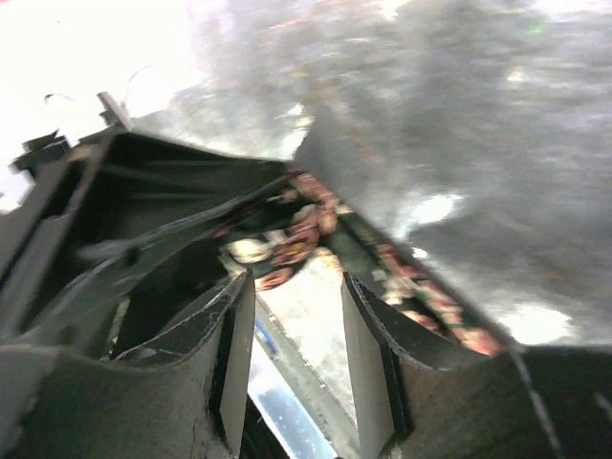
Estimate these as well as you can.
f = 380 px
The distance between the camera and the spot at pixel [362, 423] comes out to 4 inches.
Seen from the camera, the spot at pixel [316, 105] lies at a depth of 6 inches.
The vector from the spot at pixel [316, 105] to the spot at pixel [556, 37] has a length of 3 inches.
